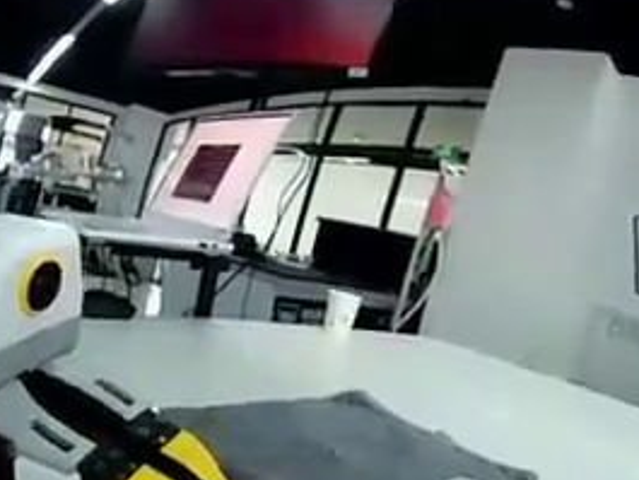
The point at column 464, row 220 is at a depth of 2.991 m.
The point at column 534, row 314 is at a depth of 2.587 m.
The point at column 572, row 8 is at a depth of 2.476 m.
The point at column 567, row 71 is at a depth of 2.788 m.
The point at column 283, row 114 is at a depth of 0.873 m.
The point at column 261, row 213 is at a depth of 5.408 m.
